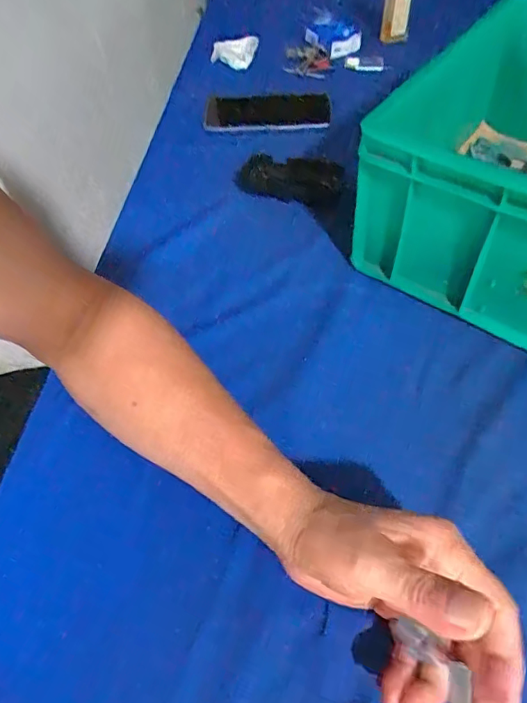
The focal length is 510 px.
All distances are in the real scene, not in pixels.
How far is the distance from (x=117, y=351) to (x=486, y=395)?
33.1 cm

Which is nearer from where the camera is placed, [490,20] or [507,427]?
[507,427]

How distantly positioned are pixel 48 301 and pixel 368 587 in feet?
0.91

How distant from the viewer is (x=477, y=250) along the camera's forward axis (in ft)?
1.29

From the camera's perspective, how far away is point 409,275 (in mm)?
456

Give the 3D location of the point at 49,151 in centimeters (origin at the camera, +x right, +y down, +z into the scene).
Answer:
(-46.0, -42.9, 108.7)

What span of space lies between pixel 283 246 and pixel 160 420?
0.27 meters

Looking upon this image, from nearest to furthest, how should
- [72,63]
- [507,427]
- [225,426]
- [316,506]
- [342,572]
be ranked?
[342,572] → [316,506] → [225,426] → [507,427] → [72,63]

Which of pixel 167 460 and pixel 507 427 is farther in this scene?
pixel 507 427

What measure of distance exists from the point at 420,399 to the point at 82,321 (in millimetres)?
333

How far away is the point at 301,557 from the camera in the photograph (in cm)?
28.2

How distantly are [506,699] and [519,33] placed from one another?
2.066ft

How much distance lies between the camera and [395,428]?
53.9cm

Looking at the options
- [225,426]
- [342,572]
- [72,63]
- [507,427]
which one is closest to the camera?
[342,572]

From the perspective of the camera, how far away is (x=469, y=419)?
0.49 meters

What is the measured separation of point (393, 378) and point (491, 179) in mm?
238

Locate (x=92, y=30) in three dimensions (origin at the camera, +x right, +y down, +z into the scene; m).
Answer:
(-0.337, -0.631, 1.000)

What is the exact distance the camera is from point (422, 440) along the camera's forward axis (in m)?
0.52

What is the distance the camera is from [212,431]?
0.33 meters

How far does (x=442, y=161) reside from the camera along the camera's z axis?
1.144 feet

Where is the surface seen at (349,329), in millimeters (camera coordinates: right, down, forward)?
(91, -23, 537)

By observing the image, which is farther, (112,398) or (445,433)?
(445,433)

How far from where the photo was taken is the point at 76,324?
1.196 ft
